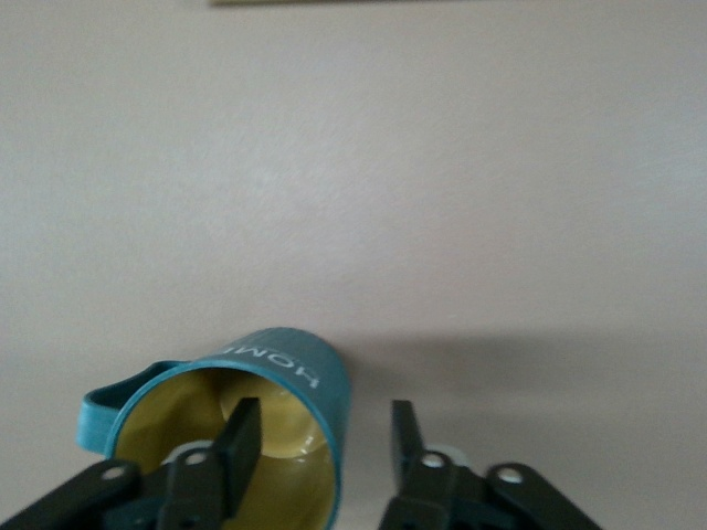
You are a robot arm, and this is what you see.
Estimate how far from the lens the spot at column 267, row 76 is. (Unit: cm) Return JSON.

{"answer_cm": 24.2}

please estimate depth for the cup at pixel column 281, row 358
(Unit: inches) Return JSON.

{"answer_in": 6.9}

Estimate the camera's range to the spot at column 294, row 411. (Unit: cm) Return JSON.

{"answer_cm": 23.8}

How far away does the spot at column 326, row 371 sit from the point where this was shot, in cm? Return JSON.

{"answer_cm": 19.6}

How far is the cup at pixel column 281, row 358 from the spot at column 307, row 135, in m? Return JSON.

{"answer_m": 0.130}

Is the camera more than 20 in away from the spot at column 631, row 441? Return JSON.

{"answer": false}

